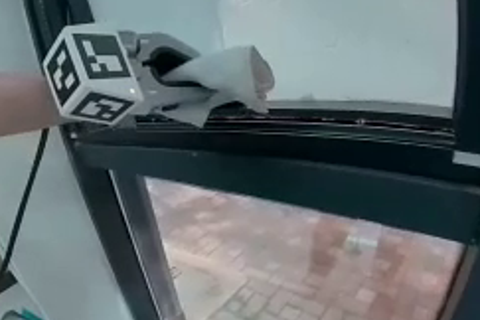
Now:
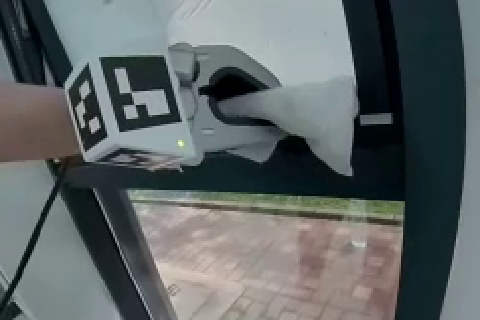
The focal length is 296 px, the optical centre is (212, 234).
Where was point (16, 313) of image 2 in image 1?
[12, 282]
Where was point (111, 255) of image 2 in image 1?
[121, 241]
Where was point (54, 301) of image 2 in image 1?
[55, 279]
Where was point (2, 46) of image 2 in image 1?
[23, 4]
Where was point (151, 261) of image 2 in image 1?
[160, 248]
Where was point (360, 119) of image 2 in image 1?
[453, 155]
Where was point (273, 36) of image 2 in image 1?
[347, 31]
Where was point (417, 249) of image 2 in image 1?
out of view
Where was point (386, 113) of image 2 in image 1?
out of view
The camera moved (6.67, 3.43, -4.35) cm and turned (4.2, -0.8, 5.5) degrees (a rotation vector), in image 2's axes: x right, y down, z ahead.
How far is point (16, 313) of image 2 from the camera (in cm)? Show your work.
Match in image 1: (12, 282)
Lens distortion: too large to triangulate
Estimated depth ≈ 175.7 cm
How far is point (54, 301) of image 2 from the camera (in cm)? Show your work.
Match in image 1: (55, 279)
Lens distortion: too large to triangulate
Estimated depth ≈ 84.0 cm
